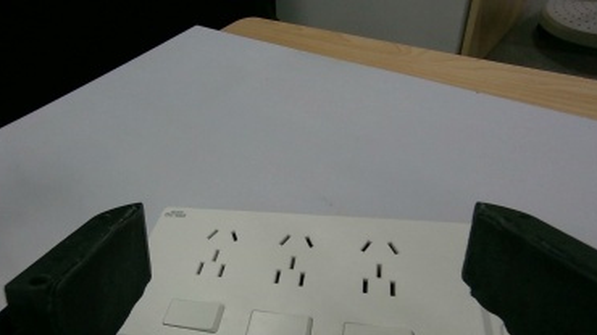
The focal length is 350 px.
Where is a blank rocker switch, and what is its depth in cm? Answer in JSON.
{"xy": [191, 314], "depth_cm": 17.3}
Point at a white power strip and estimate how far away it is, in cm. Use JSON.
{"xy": [302, 300], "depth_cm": 16.9}
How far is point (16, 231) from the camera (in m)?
0.275
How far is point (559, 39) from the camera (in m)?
1.442
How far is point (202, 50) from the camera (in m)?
0.460
